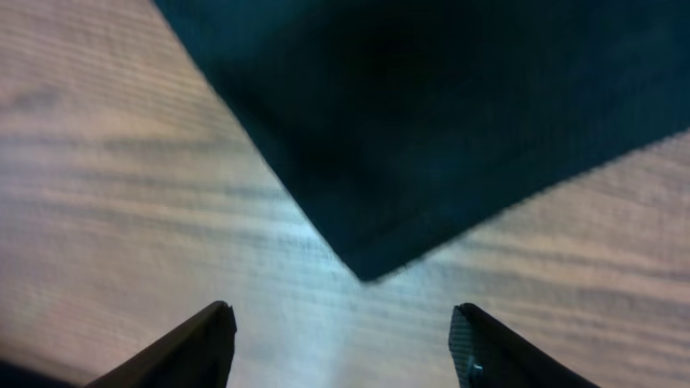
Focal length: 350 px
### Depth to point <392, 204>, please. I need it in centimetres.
13.2

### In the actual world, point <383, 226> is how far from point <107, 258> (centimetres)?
14.4

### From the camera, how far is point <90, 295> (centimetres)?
19.4

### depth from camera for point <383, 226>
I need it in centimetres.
13.7

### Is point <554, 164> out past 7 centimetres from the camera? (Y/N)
Y

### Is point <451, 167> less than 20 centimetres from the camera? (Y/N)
Y

